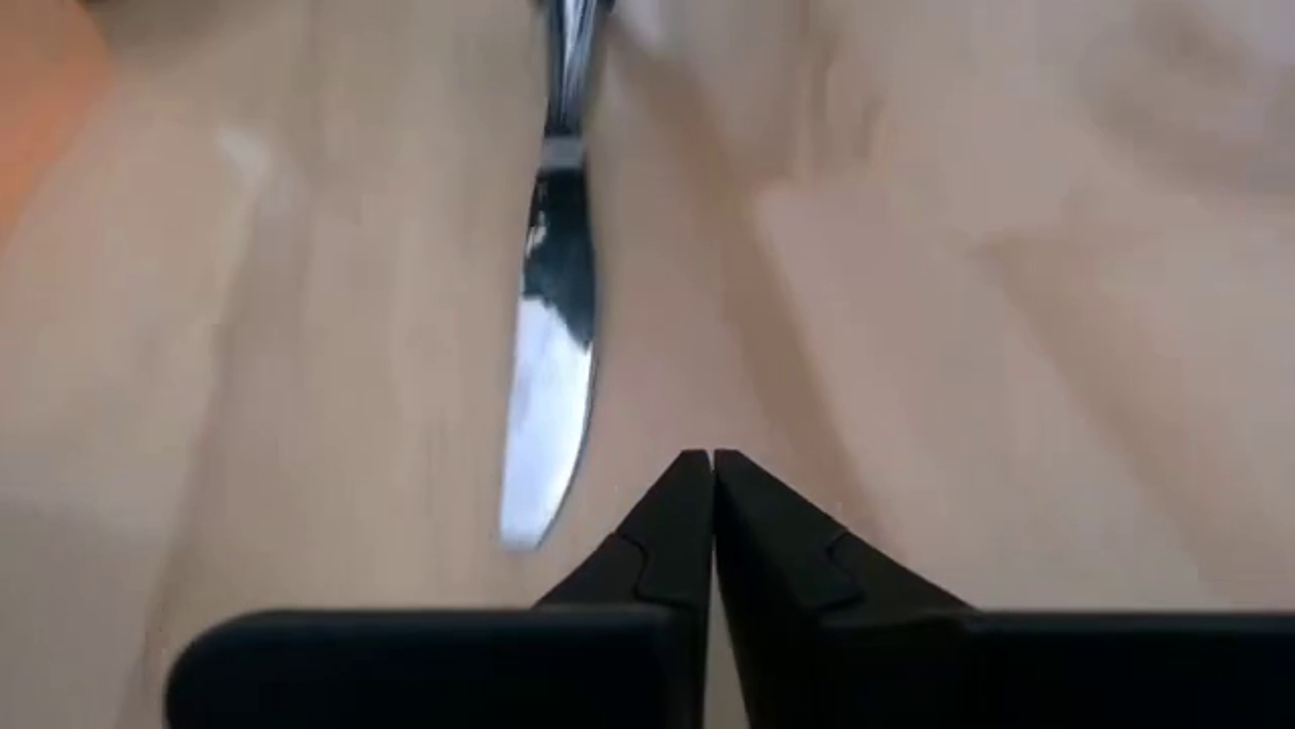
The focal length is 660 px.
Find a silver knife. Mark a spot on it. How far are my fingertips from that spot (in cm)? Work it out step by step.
Where the fingertips would meet: at (713, 485), depth ≈ 11.0 cm
Silver knife: at (551, 395), depth ≈ 14.1 cm
Forward = object depth - fingertip depth = 14.1 - 11.0 = 3.1 cm
Right of the fingertips ≈ -3.2 cm
Down from the fingertips ≈ -1.4 cm
Total distance = √(forward² + right² + down²) = √(3.1² + (-3.2)² + (-1.4)²) = 4.7 cm
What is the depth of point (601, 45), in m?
0.217
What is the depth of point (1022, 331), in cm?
13.6
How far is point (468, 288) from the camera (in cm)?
16.3
